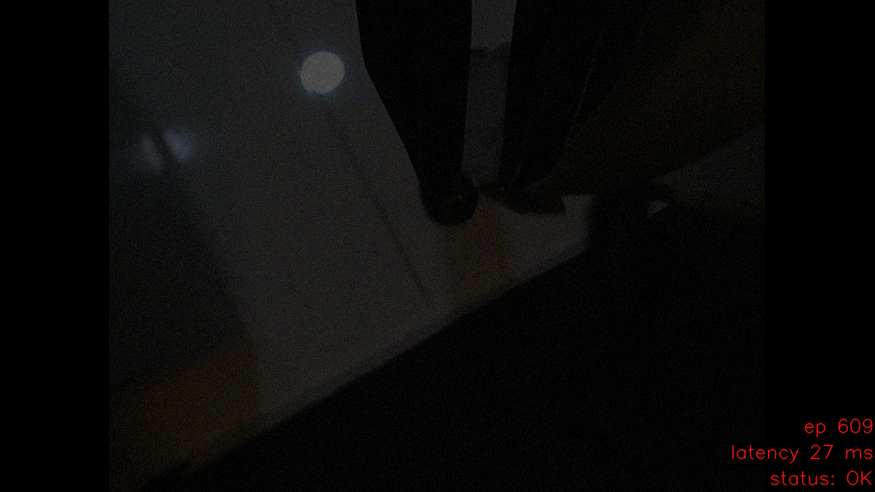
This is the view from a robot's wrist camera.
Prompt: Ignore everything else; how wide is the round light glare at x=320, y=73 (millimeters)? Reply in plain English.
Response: Approximately 55 mm.

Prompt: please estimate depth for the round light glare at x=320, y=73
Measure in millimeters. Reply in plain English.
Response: Approximately 673 mm.

